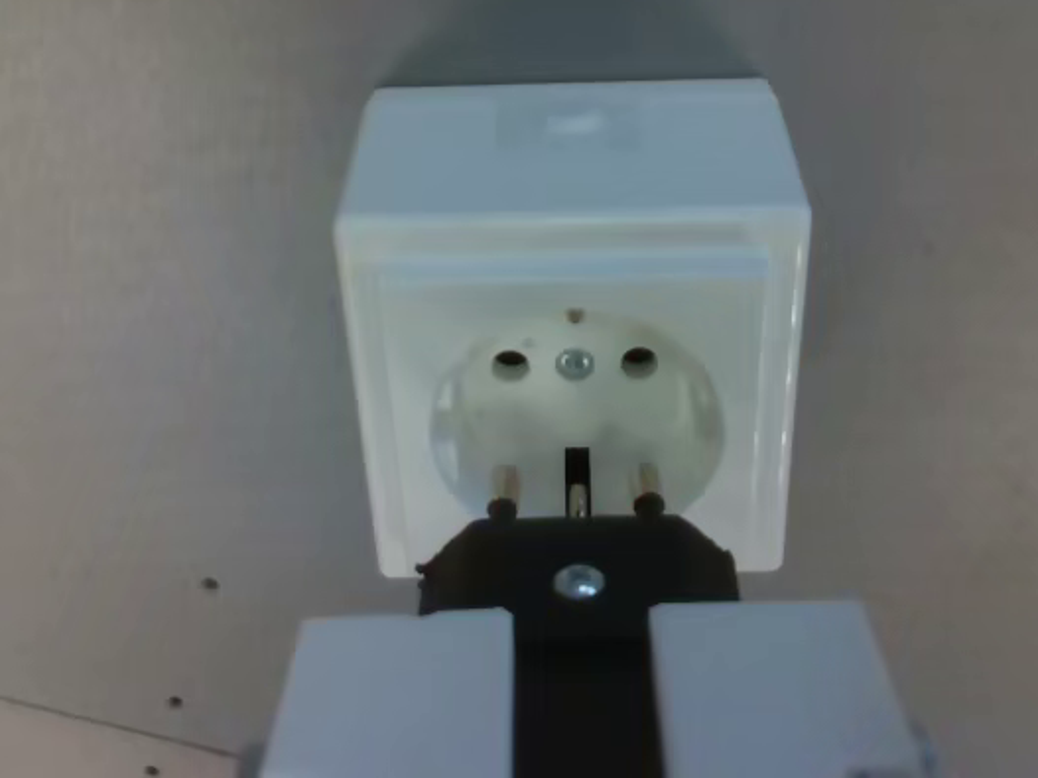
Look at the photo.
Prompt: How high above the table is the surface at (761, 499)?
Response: It's 0.049 meters up.

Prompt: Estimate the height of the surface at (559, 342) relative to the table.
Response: It's 0.035 meters up.

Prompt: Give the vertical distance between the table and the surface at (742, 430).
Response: It's 0.049 meters up.

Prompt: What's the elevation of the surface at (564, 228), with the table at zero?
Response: Its height is 0.047 meters.

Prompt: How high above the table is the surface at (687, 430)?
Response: It's 0.041 meters up.

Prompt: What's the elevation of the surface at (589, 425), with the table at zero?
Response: It's 0.034 meters up.

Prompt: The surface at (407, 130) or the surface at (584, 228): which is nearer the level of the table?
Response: It's the surface at (407, 130).

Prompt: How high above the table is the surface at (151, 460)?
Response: Its height is 0.000 meters.

